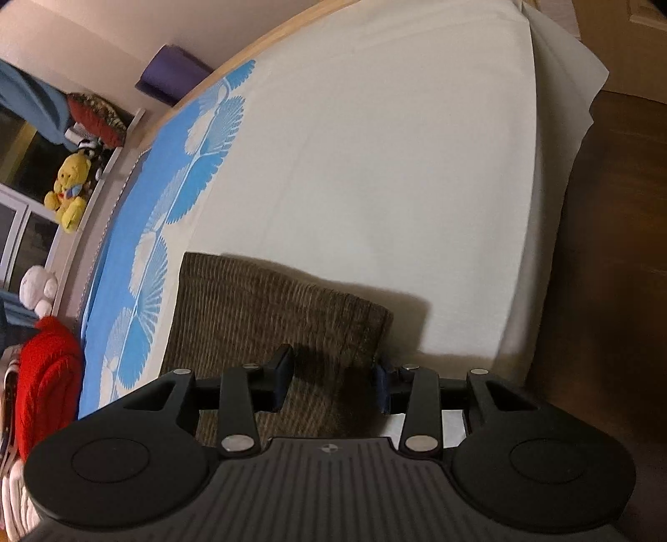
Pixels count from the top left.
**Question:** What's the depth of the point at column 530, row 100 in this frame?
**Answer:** 6.1 inches

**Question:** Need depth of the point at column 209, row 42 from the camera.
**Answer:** 33.8 inches

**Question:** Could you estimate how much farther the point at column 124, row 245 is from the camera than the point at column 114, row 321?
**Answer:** 5.5 inches

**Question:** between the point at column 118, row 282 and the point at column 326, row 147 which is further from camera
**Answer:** the point at column 118, row 282

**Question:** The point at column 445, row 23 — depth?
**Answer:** 8.8 inches

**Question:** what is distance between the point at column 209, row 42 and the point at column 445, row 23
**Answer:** 41.8 inches

